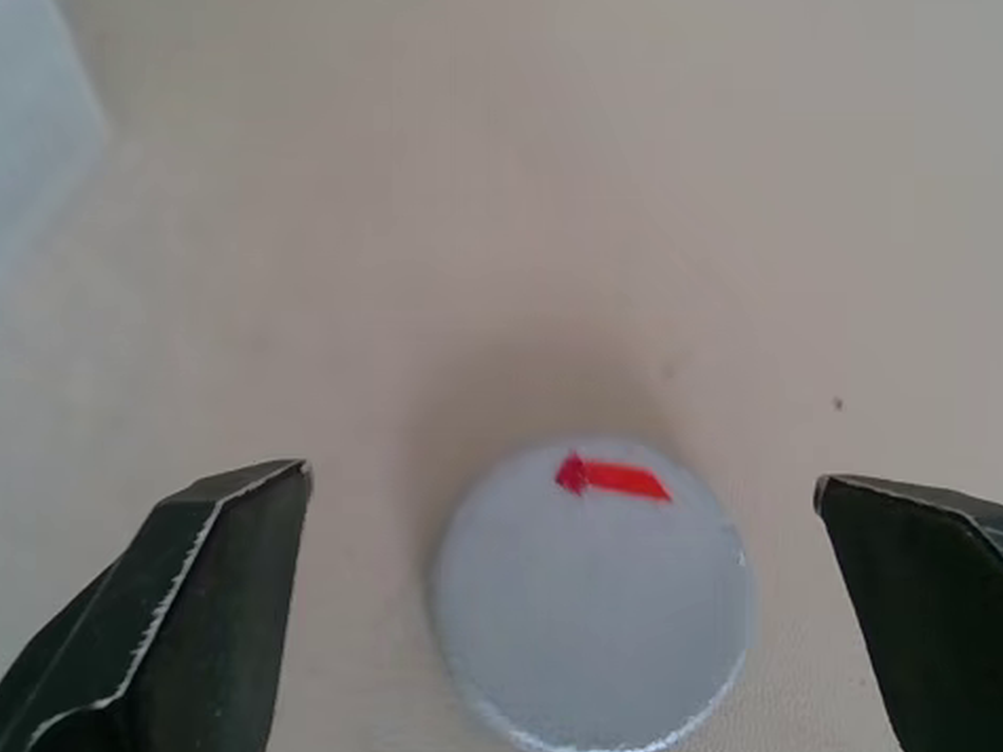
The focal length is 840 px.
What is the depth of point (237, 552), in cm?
7.7
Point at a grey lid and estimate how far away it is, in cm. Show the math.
Position in the image: (590, 600)
Edges: (444, 647), (745, 554)
Size in the image = √((745 − 444)² + (647 − 554)²) = 315 px
Actual size ≈ 5.3 cm
Distance = focal length × actual size / size in the image = 840 × 5.3 / 315 = 14.1 cm
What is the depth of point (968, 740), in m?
0.075
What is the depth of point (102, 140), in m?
0.184
